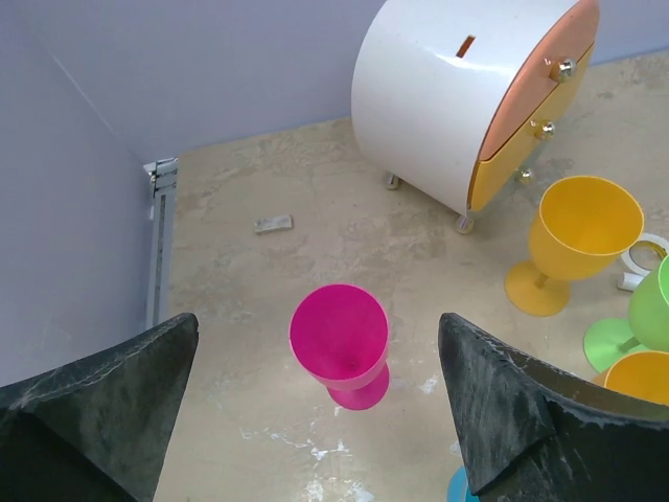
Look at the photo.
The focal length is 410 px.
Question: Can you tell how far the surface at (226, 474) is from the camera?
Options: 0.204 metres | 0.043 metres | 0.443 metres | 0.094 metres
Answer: 0.443 metres

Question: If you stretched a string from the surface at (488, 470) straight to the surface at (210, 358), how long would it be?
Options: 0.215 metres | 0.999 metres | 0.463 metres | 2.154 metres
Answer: 0.463 metres

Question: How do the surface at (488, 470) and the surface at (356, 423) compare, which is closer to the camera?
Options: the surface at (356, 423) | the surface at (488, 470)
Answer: the surface at (488, 470)

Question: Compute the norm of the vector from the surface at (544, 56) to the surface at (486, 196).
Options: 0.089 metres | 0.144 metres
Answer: 0.144 metres

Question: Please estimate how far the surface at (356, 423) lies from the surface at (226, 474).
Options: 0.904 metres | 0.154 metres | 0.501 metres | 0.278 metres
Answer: 0.154 metres

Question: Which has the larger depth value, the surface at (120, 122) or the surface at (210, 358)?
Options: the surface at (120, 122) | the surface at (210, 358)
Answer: the surface at (120, 122)

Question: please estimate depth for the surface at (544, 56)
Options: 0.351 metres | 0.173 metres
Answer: 0.351 metres

